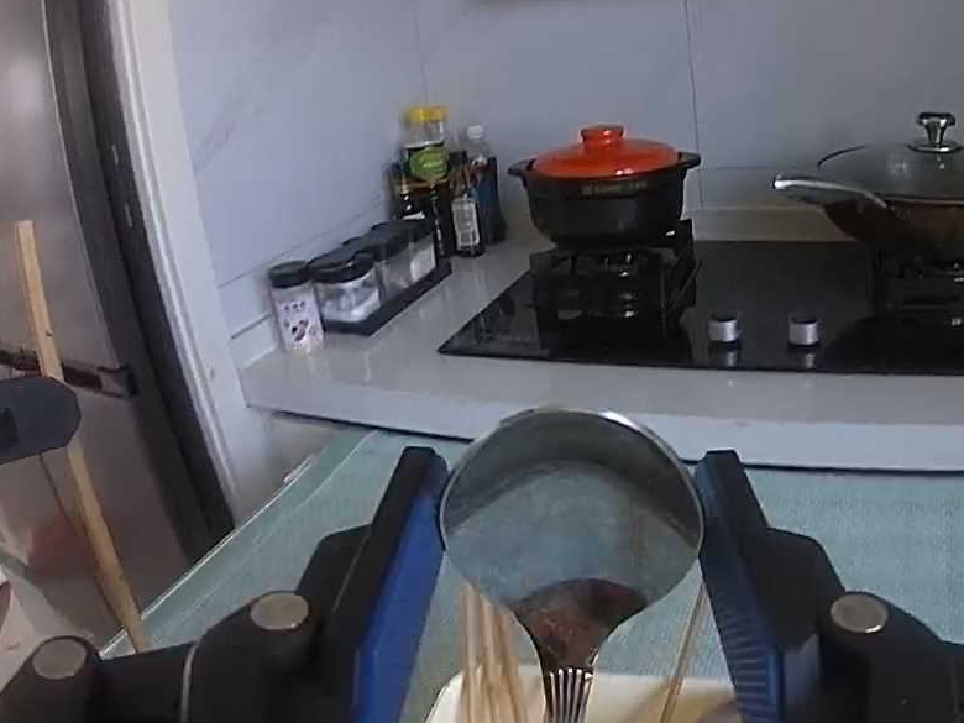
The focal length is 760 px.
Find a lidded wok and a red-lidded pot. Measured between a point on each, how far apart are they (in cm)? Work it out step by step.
Lidded wok: at (937, 188), depth ~ 73.2 cm
Red-lidded pot: at (609, 182), depth ~ 90.0 cm
Offset across the image ~ 34.0 cm
Depth offset = 90.0 - 73.2 = 16.8 cm
Distance = sqrt(offset across the image**2 + depth offset**2) = sqrt(34.0**2 + 16.8**2) = 37.9 cm
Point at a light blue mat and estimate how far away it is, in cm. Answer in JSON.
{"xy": [925, 546], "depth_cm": 54.0}
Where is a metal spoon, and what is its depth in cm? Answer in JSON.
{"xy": [572, 509], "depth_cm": 10.2}
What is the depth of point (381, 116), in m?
1.19
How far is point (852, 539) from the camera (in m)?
0.57
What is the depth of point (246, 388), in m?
0.89
